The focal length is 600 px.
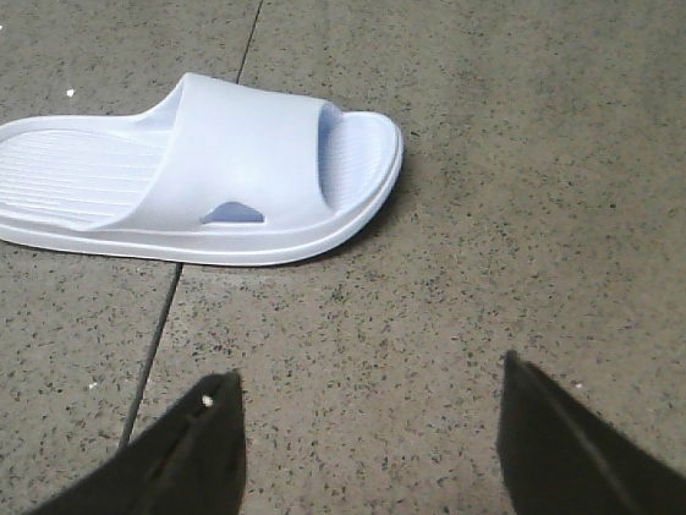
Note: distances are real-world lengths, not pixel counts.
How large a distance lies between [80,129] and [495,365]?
26.6cm

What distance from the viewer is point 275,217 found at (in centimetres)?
30.7

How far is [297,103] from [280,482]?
0.641ft

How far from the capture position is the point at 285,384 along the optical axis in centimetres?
28.0

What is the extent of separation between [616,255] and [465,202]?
0.283ft

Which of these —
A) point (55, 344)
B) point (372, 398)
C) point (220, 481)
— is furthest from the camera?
point (55, 344)

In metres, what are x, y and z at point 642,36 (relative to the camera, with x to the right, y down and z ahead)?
(0.225, -0.166, 0.449)

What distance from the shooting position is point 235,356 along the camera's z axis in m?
0.290

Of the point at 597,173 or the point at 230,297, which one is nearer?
the point at 230,297

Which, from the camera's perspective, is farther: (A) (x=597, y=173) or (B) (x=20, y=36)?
(B) (x=20, y=36)

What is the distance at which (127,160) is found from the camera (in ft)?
1.121

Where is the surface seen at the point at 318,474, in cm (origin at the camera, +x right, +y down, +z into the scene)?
(-1.0, 9.1, 25.5)

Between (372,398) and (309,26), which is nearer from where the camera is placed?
(372,398)

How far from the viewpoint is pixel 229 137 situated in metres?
0.309

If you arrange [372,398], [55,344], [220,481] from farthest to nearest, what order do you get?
1. [55,344]
2. [372,398]
3. [220,481]

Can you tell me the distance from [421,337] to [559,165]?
15.2cm

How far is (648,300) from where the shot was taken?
30.4cm

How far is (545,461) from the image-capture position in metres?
0.091

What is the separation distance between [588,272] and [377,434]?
0.144 m

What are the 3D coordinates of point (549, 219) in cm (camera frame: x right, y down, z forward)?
(11.7, -2.1, 33.9)

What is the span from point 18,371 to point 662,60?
1.478 feet

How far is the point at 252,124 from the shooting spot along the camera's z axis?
31.6 cm

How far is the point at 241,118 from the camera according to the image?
1.037 feet
